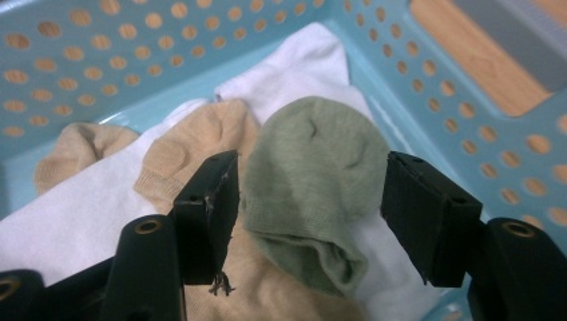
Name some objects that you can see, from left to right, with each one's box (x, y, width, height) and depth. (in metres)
1. blue plastic laundry basket: [0, 0, 567, 253], 0.172 m
2. white sock: [0, 99, 206, 187], 0.147 m
3. beige sock: [33, 123, 105, 71], 0.176 m
4. beige sock: [134, 100, 123, 114], 0.154 m
5. beige sock: [185, 218, 180, 103], 0.139 m
6. white sock: [215, 23, 157, 101], 0.188 m
7. white sock: [349, 213, 91, 108], 0.140 m

